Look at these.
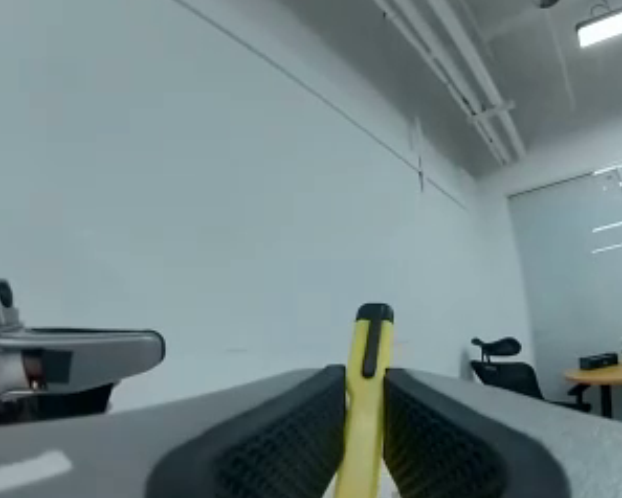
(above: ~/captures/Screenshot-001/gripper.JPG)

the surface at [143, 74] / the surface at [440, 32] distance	1.65 meters
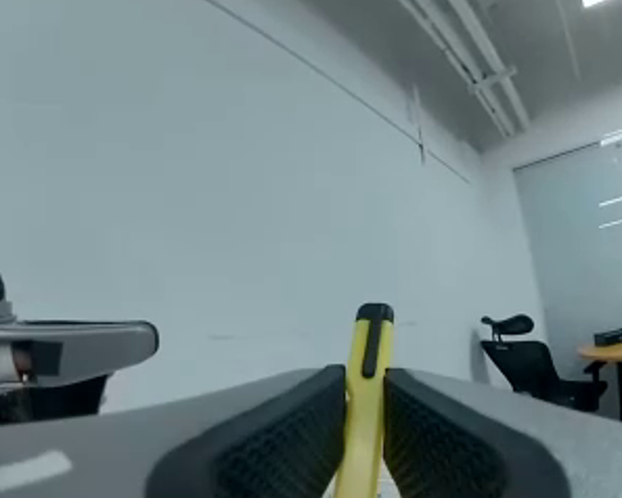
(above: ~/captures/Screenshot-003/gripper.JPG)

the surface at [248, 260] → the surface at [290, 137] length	0.48 meters
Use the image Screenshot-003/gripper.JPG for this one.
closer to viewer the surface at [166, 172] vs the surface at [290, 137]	the surface at [166, 172]
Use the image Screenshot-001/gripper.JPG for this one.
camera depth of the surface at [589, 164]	2.09 meters
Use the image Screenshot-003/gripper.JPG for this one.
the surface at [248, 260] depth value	0.90 meters
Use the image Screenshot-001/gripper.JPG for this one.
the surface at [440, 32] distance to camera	1.53 meters
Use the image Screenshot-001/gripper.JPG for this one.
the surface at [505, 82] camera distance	2.54 meters
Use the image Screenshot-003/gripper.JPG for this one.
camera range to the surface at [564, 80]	2.12 meters
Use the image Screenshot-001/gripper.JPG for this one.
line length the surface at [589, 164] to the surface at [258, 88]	2.85 meters
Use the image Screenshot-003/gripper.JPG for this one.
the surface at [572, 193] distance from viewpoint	2.08 meters
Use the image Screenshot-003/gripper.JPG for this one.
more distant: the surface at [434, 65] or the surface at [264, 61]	the surface at [434, 65]
